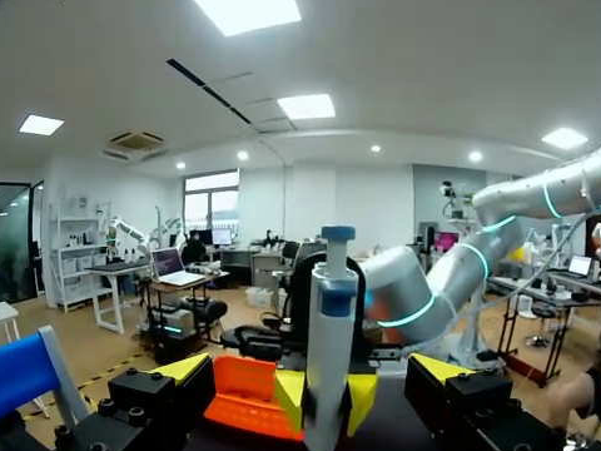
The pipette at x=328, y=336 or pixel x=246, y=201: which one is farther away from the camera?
pixel x=246, y=201
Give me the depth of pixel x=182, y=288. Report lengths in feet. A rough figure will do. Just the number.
6
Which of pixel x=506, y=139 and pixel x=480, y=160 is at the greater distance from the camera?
pixel x=480, y=160
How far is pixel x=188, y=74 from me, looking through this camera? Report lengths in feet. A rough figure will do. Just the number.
7
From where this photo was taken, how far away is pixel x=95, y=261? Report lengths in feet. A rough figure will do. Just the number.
12
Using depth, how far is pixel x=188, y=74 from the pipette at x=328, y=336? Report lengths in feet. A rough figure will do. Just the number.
9
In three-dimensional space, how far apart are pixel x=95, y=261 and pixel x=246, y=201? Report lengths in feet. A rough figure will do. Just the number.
11
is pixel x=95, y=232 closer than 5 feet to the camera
No
